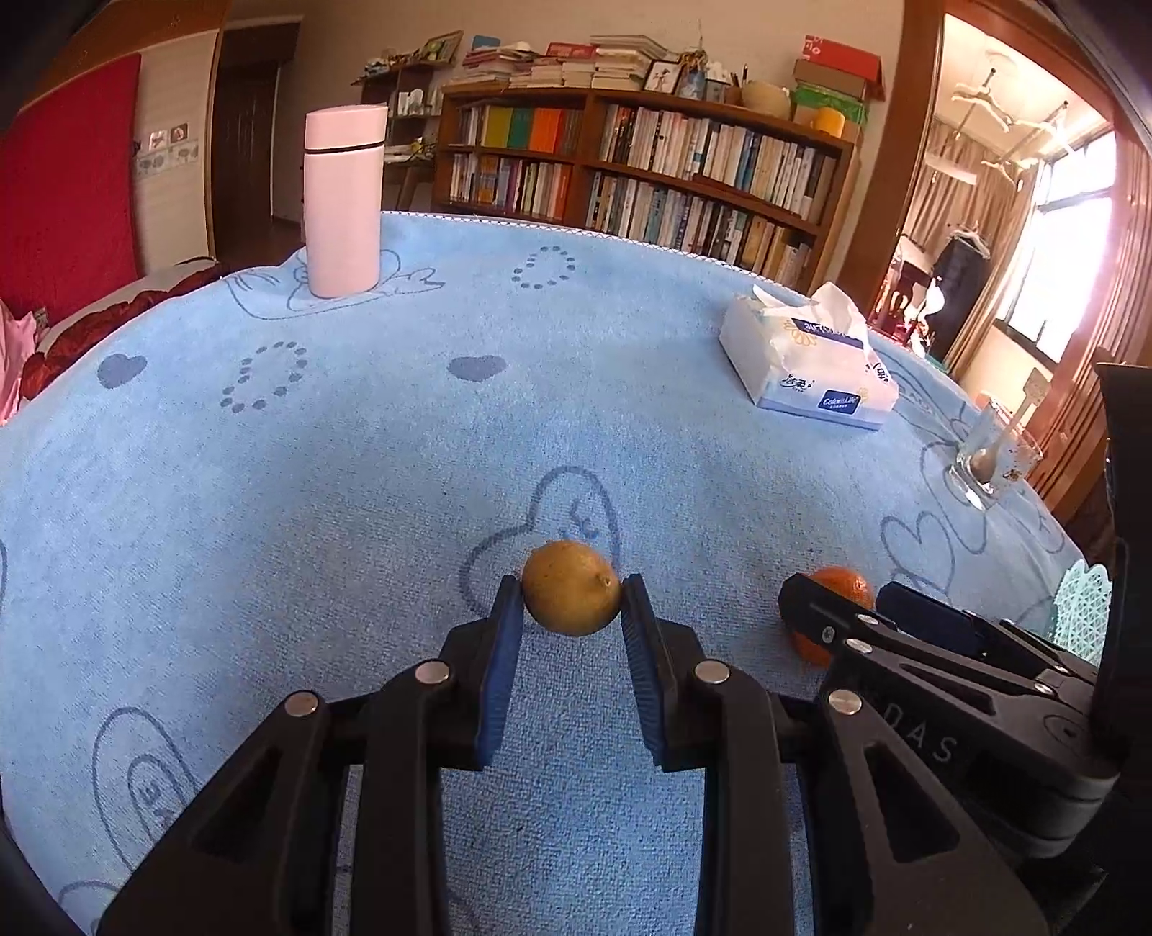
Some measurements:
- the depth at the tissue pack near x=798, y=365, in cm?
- 25.1 cm
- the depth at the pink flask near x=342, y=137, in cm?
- 21.2 cm
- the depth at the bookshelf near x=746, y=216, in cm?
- 102.4 cm
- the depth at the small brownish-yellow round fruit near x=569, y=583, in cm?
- 11.0 cm
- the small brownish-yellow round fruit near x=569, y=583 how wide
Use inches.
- 1.0 in
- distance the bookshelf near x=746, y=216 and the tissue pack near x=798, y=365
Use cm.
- 107.2 cm
